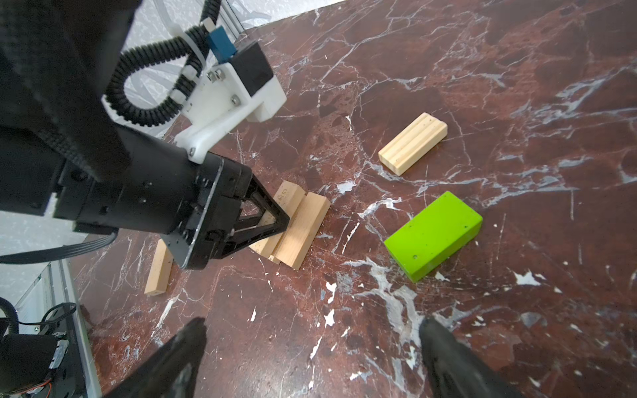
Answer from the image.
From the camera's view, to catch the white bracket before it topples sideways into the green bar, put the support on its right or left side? right
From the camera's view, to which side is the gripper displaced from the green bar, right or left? left
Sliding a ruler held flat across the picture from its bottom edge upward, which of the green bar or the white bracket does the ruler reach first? the green bar
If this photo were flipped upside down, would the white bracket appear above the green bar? no
